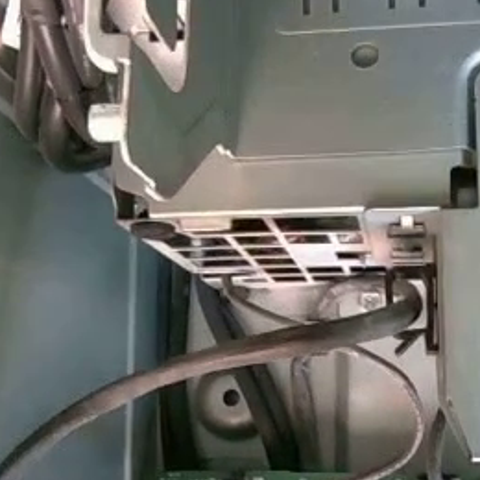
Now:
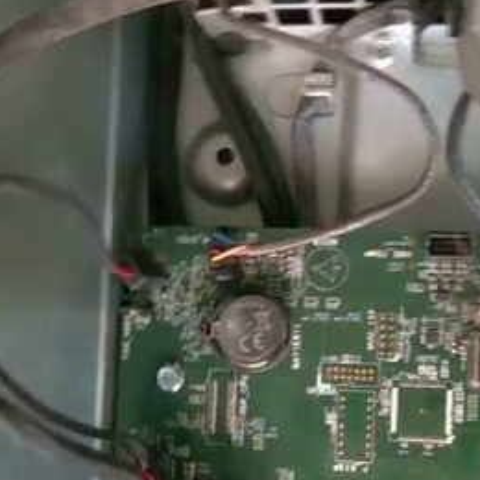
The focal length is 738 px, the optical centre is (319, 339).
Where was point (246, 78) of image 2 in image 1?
[248, 321]
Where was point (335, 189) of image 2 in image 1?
[332, 424]
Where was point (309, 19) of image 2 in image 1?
[301, 279]
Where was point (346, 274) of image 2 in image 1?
out of view
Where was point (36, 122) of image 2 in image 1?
hidden
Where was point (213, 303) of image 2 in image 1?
out of view
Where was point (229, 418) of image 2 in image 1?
out of view
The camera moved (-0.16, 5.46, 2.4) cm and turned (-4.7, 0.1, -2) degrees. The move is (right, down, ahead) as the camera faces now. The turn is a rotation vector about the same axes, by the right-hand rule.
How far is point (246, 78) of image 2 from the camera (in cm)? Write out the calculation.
In image 1: (248, 321)
Lens distortion: small
With the camera's turn undone = (248, 321) rotated by (4.7, -0.1, 2) degrees = (248, 258)
Shift in y = 258 − 78 = 180 px
Pixels from centre = 258 − 339 = -81 px
Depth = (focal length × move down − pixels from centre × move ahead) / shift = (738 × 5.46 − (-81) × 2.4) / 180 = (4029.48 − (-194.4)) / 180 = 4223.88 / 180 = 23.5 cm
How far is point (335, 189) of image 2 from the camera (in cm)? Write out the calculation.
In image 1: (332, 424)
Lens distortion: small
With the camera's turn undone = (332, 424) rotated by (4.7, -0.1, 2) degrees = (329, 363)
Shift in y = 363 − 189 = 174 px
Pixels from centre = 363 − 339 = 24 px
Depth = (focal length × move down − pixels from centre × move ahead) / shift = (738 × 5.46 − 24 × 2.4) / 174 = (4029.48 − 57.6) / 174 = 3971.88 / 174 = 22.8 cm
